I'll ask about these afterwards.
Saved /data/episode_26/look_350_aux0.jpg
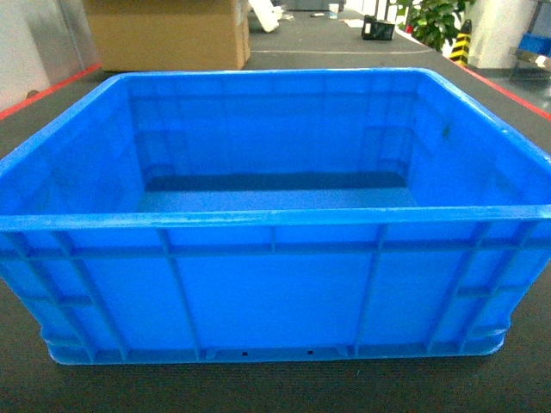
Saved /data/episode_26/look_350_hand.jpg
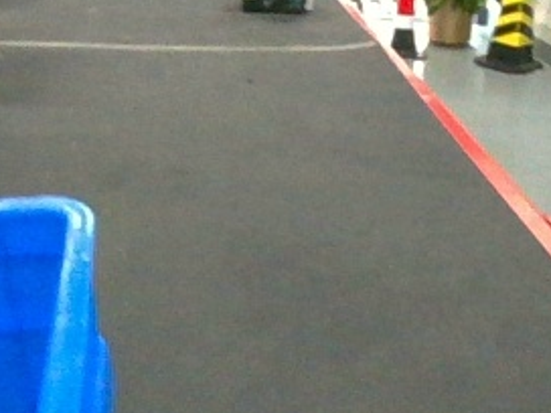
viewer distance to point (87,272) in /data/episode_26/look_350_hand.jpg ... 40 centimeters
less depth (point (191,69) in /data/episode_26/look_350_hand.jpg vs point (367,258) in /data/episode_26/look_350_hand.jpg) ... point (367,258) in /data/episode_26/look_350_hand.jpg
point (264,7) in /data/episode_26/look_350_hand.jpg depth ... 173 centimeters
